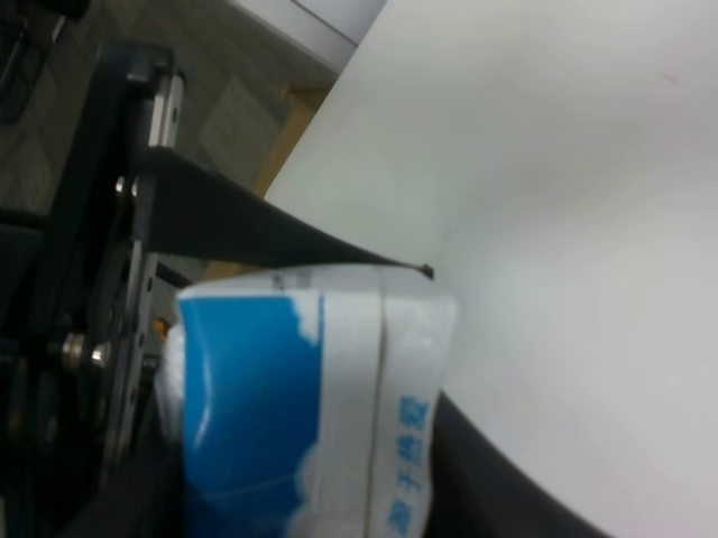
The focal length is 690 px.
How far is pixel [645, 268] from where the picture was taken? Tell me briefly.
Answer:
Around 16.0 inches.
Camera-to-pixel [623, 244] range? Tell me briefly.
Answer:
16.5 inches, roughly.
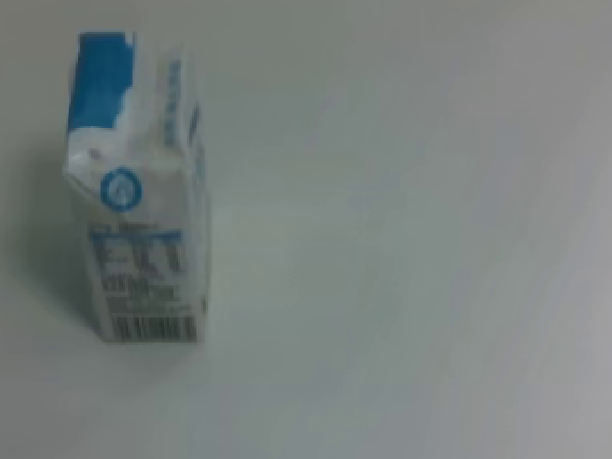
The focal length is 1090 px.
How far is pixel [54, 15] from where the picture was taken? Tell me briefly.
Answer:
Around 20.3 inches.
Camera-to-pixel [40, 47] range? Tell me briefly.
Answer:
19.8 inches, roughly.
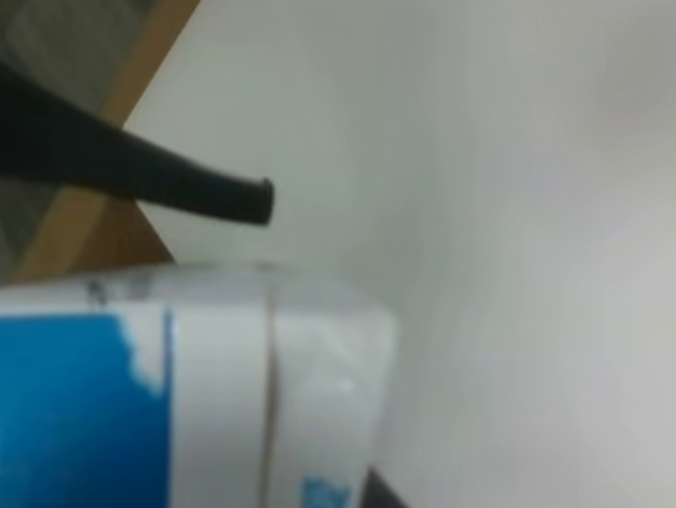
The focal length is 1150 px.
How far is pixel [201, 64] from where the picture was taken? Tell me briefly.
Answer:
Around 26.6 inches.
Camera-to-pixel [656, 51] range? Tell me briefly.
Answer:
18.2 inches, roughly.
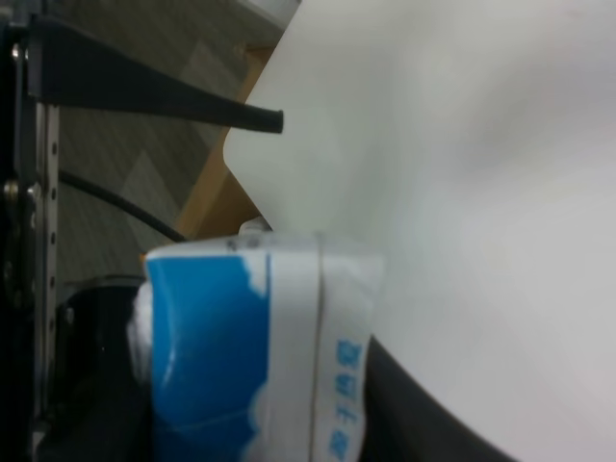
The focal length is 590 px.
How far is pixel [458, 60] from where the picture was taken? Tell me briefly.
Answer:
Around 18.6 inches.
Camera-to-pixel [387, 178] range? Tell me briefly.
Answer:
19.9 inches, roughly.
